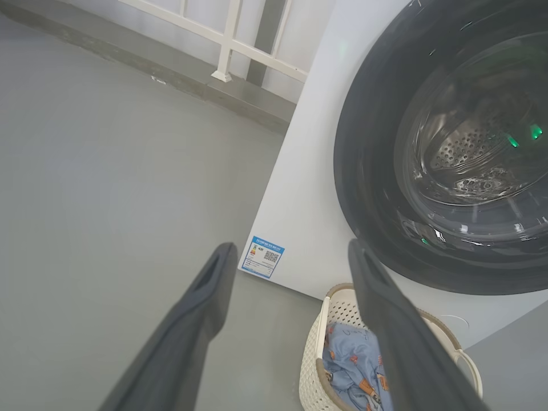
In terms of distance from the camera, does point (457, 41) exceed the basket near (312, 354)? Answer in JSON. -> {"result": false}
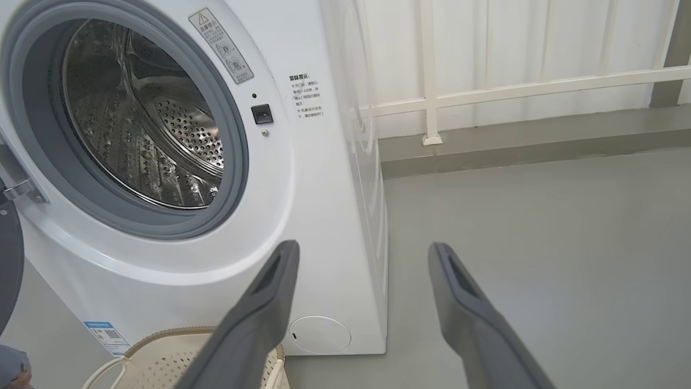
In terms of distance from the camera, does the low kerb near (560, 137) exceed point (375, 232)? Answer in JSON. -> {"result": true}
